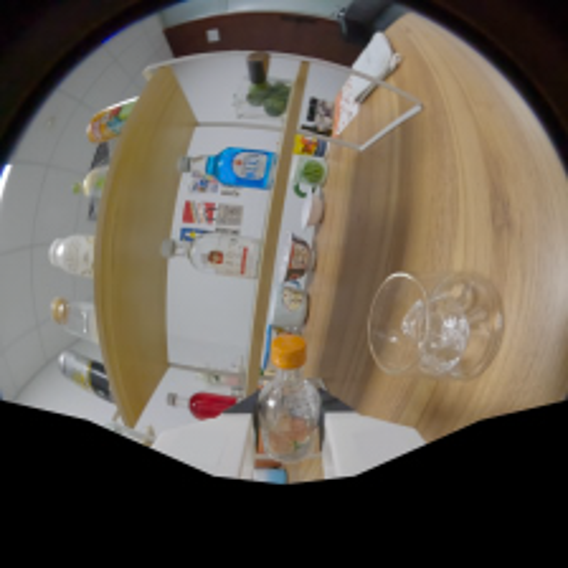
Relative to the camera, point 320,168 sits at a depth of 56.9 cm.
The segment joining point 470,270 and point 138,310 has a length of 36.9 cm.
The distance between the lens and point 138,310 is 25.0 cm.
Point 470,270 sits 13.0 cm from the camera.
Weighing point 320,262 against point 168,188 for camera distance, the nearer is point 168,188.
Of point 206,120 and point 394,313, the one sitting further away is point 206,120.
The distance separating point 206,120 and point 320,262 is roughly 216.9 cm.
